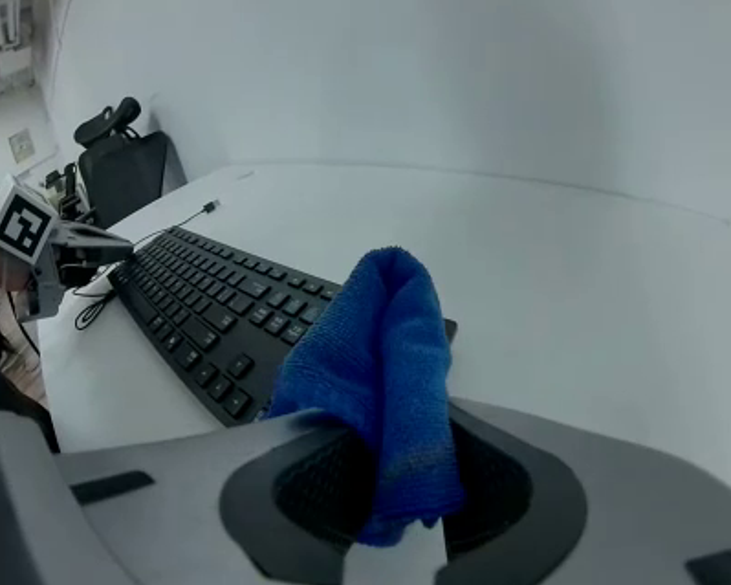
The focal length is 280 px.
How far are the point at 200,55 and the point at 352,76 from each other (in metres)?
0.476

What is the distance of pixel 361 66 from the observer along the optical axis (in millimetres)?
368

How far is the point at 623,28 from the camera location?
14.9cm

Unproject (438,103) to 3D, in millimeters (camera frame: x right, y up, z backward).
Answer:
(102, 282, -346)

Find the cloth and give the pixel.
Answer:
(378, 365)

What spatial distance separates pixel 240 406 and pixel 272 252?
0.188 meters

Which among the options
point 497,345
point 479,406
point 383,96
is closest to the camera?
point 479,406

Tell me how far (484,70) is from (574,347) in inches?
14.50

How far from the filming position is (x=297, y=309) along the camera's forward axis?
189 millimetres

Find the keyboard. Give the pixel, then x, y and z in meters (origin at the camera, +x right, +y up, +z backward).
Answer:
(213,303), at (-0.122, -0.011, -0.215)

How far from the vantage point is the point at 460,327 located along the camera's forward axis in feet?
0.592

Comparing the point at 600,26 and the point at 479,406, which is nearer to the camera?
the point at 479,406

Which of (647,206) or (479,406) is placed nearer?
(479,406)

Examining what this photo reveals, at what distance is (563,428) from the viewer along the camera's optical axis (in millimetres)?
68

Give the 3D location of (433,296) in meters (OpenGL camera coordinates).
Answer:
(0.028, -0.002, -0.113)

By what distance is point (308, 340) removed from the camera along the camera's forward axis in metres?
0.107

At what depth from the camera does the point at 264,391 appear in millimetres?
149

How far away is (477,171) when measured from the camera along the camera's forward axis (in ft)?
1.238

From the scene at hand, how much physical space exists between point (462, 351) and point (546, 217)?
21.2cm
